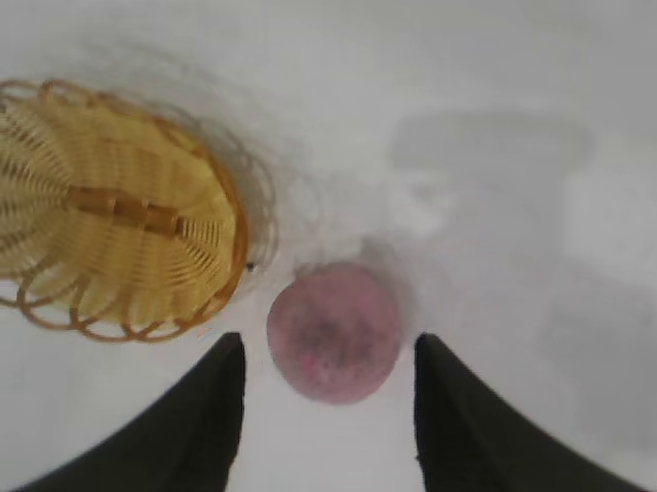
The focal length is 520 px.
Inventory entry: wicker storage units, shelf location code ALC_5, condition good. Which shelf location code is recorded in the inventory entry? ALC_5
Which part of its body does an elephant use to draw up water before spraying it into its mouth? An elephant uses its trunk to draw up water.
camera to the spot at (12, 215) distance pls 0.283 metres
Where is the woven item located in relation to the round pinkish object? The woven item is next to the round pinkish object, above and to the left of it in the view.
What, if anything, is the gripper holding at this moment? It does not appear to be holding anything
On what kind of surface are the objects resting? A plain white surface
